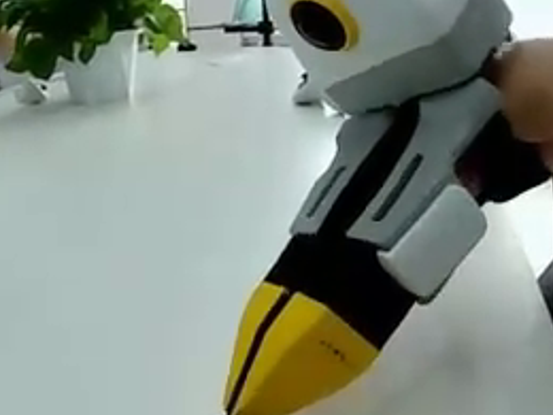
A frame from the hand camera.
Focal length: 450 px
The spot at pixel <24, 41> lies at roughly 671 millimeters from the camera.
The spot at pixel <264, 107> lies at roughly 676 millimeters from the camera.
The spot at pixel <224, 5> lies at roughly 5345 millimeters from the camera.
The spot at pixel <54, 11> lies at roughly 644 millimeters from the camera.
